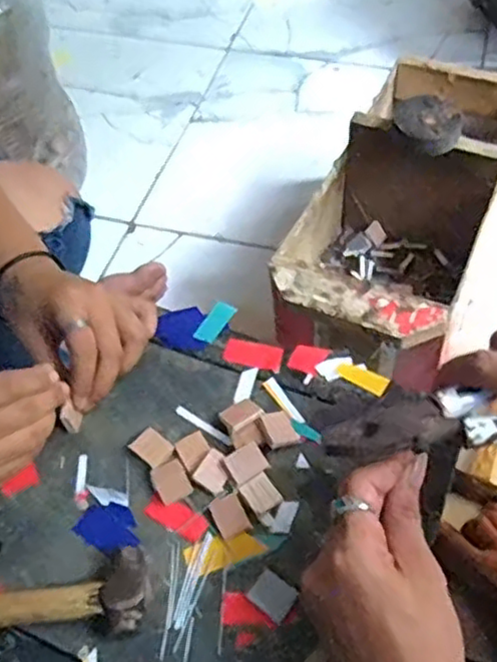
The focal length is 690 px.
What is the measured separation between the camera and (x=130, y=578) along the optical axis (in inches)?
16.03

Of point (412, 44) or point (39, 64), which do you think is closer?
point (39, 64)

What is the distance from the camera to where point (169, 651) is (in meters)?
0.394

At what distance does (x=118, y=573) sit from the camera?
1.340 feet

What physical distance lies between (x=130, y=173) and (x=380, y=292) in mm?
488

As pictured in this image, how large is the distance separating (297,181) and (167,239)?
0.608 ft

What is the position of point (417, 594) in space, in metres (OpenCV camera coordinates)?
(0.083, 0.129, 0.341)

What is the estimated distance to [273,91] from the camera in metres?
1.015

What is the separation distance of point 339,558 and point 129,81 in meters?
0.890

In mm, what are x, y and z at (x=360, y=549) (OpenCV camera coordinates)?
(55, 107, 344)

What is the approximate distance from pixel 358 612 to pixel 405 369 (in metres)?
0.335

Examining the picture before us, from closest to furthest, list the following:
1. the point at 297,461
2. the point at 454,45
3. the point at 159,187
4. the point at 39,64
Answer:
the point at 297,461 < the point at 39,64 < the point at 159,187 < the point at 454,45

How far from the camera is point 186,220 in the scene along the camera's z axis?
0.886m

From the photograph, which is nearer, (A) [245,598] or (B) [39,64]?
(A) [245,598]

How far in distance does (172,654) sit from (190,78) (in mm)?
865

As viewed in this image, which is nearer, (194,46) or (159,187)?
(159,187)

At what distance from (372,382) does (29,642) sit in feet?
0.879

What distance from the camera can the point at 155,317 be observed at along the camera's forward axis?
506mm

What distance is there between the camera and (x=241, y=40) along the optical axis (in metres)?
1.089

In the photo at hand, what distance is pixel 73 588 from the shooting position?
40.5cm

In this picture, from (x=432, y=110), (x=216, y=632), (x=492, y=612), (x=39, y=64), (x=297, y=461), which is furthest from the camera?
(x=39, y=64)

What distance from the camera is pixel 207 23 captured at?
113.2cm

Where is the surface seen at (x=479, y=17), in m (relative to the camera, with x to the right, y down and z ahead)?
(0.363, -0.493, 1.054)
